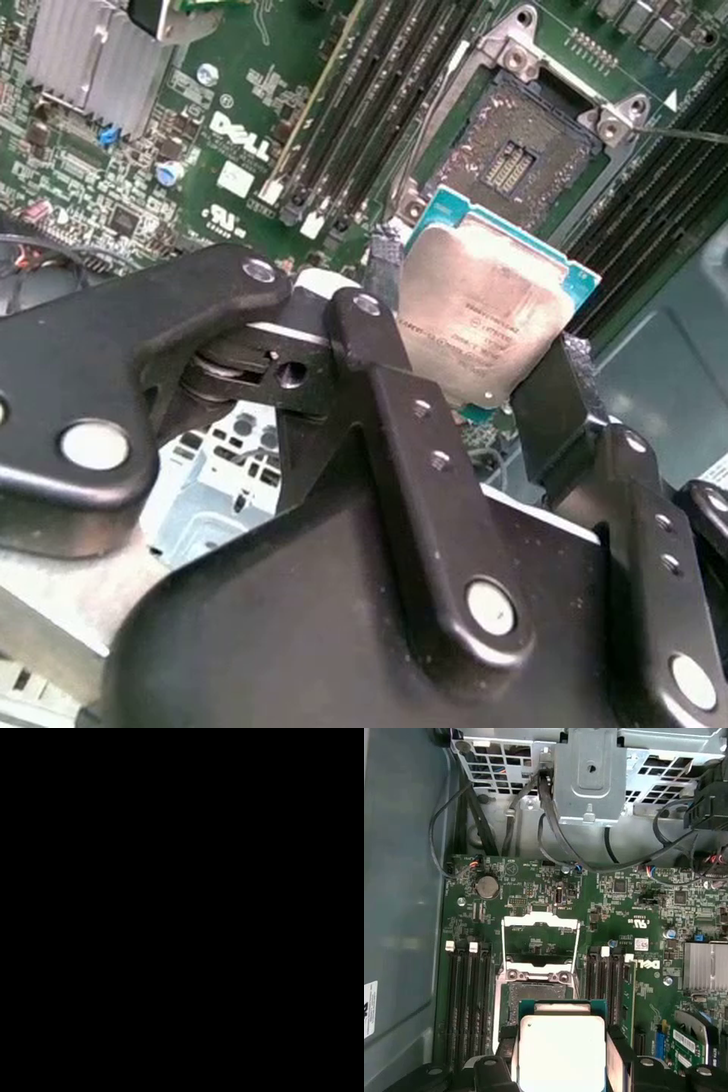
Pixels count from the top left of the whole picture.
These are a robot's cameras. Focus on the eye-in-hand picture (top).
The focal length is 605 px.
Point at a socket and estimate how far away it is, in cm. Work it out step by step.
Position in the image: (523, 143)
Opposite edges: (463, 131), (560, 199)
Apparent size = sqrt((560 - 463)**2 + (199 - 131)**2) = 118 px
Actual size ~ 4.9 cm
Distance = focal length * actual size / apparent size = 605 * 4.9 / 118 = 25.1 cm
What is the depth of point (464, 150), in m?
0.244
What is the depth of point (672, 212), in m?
0.254
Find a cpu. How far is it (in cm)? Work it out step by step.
Position in the image: (493, 296)
Opposite edges: (402, 264), (546, 350)
Apparent size = sqrt((546 - 402)**2 + (350 - 264)**2) = 168 px
Actual size ~ 4.1 cm
Distance = focal length * actual size / apparent size = 605 * 4.1 / 168 = 14.8 cm
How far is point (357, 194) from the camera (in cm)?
25.5
